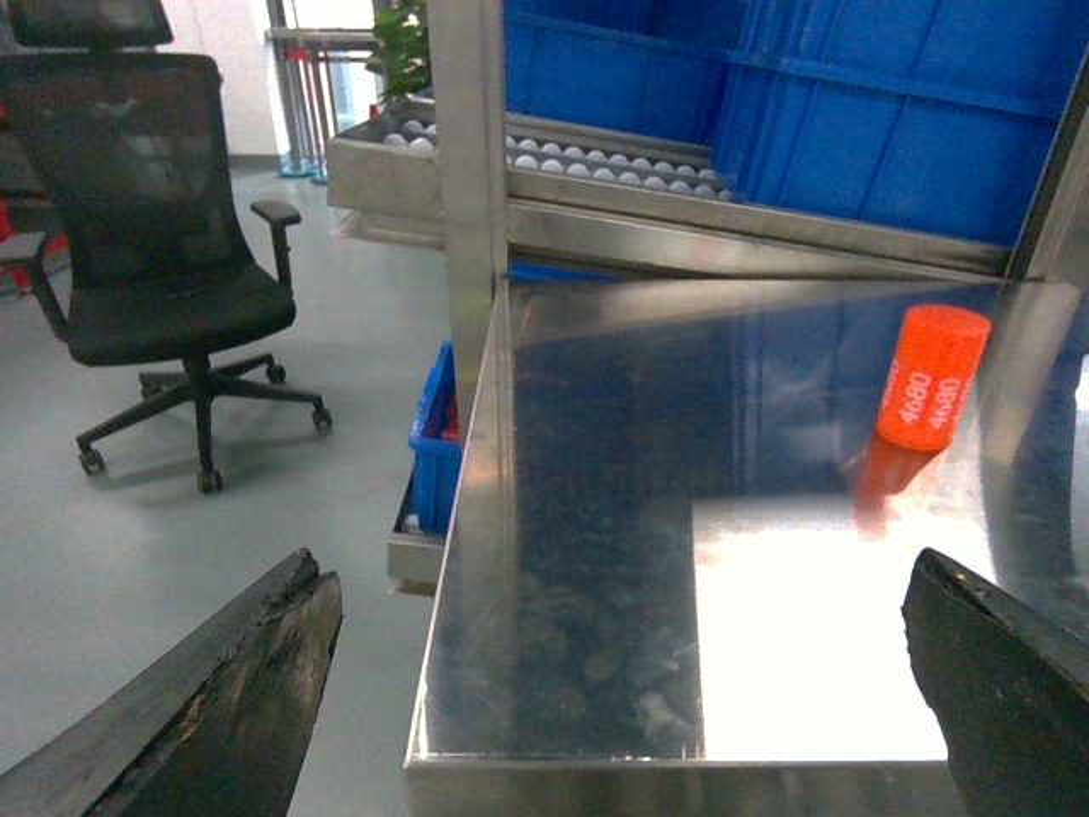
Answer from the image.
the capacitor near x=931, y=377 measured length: 0.09 m
